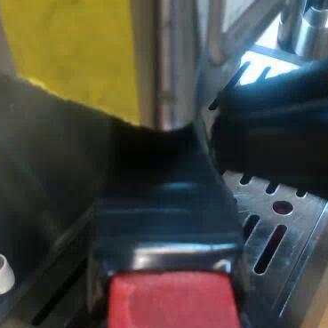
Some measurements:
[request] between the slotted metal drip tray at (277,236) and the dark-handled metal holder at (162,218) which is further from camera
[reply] The slotted metal drip tray.
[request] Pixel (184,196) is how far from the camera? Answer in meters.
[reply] 0.096m.
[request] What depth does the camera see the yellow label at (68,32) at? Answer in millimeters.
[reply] 82mm.
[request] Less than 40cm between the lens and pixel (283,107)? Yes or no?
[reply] Yes.
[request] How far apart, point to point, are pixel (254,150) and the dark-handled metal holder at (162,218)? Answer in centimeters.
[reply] 12.2cm.
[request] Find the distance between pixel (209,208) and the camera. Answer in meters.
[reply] 0.093m.
